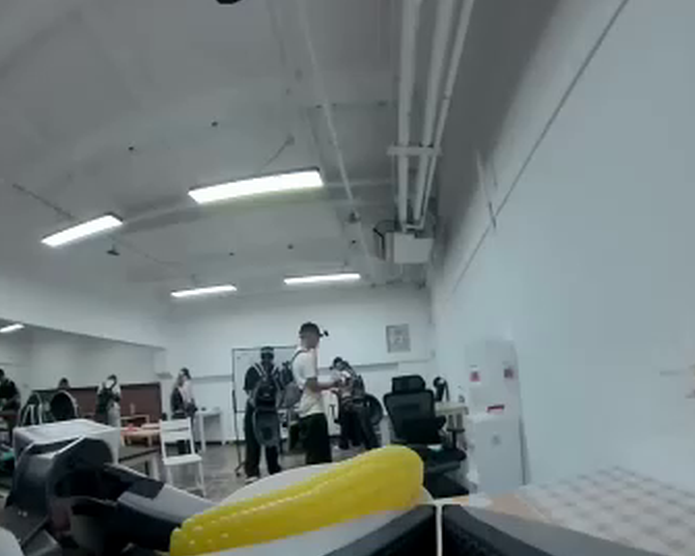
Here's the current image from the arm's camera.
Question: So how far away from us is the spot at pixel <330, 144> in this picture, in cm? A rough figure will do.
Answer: 328 centimeters

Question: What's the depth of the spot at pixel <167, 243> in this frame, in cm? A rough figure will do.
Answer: 468 centimeters

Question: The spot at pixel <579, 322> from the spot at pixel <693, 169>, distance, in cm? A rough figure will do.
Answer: 69 centimeters

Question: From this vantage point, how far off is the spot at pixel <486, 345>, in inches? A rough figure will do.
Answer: 67 inches

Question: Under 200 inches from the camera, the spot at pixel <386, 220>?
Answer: yep

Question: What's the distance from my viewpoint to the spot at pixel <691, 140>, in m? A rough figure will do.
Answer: 0.45 meters

